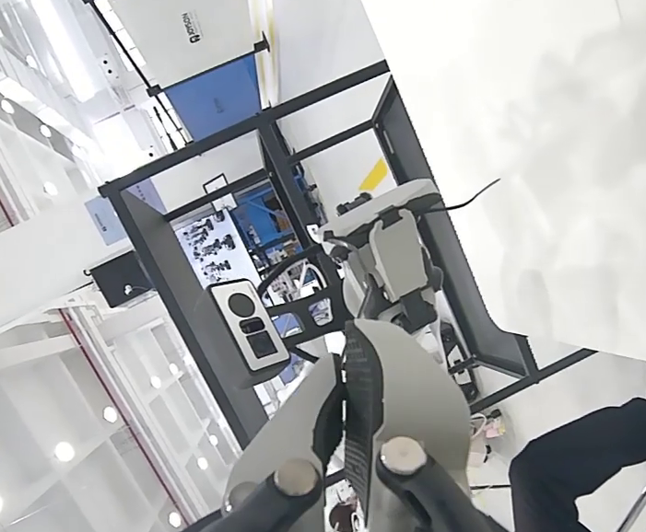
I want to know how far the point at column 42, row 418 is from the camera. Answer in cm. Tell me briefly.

336 centimetres from the camera.

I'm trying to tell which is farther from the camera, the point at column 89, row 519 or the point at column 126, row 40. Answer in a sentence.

It would be the point at column 126, row 40.

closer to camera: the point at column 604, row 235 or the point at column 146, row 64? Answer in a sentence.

The nearer one is the point at column 604, row 235.

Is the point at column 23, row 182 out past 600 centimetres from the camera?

No.

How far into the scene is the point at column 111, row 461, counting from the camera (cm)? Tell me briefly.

Depth: 382 centimetres.

